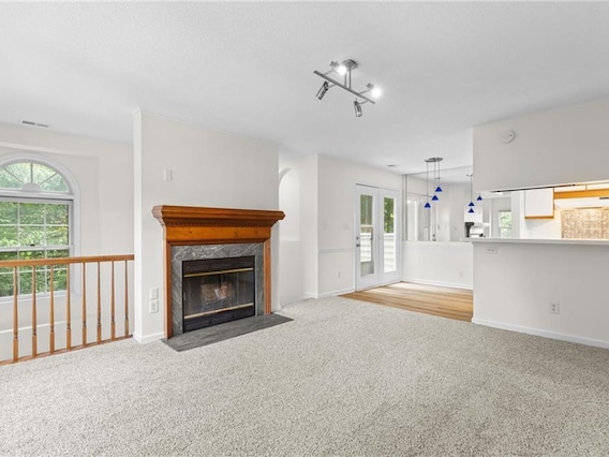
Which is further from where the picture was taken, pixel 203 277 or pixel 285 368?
pixel 203 277

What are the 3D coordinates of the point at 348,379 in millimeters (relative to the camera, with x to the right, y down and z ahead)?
(343, 1174, 2523)

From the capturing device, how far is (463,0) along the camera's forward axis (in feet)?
5.82

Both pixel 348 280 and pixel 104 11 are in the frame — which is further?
pixel 348 280

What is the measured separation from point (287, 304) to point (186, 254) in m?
2.01

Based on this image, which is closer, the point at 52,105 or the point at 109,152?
the point at 52,105

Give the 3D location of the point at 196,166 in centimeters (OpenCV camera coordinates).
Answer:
(-129, -73, 381)

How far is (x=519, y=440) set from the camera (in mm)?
1817

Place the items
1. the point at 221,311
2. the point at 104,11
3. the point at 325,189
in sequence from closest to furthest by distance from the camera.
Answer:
the point at 104,11, the point at 221,311, the point at 325,189

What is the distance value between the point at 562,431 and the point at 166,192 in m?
3.77

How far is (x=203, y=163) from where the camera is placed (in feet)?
12.7

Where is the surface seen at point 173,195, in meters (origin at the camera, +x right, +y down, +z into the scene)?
(-1.49, -0.37, 3.60)

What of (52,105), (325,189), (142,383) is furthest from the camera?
(325,189)

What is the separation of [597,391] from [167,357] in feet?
11.1

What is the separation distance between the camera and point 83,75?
101 inches

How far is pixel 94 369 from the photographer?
2.66m

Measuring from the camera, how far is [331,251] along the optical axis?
5.66m

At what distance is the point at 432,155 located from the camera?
18.0 ft

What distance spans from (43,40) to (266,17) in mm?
1499

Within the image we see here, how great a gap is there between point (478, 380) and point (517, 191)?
8.41 feet

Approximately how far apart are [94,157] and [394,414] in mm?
4754

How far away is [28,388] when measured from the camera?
2.33 meters

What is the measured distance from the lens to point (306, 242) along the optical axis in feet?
18.2
